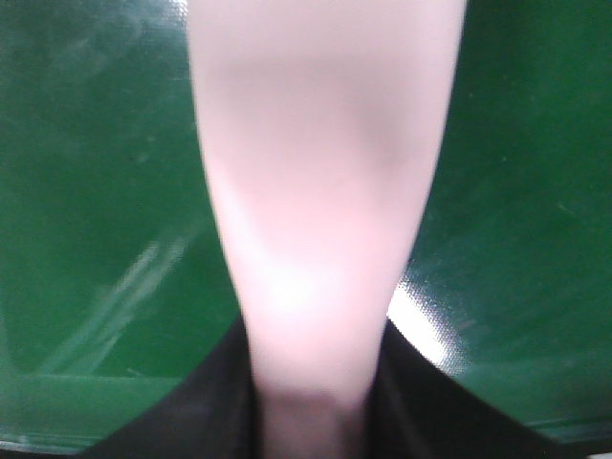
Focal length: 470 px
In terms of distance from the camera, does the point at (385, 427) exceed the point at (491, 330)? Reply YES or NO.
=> NO
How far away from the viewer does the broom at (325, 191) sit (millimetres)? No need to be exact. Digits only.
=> 79
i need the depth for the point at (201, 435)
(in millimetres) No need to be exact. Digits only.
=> 63
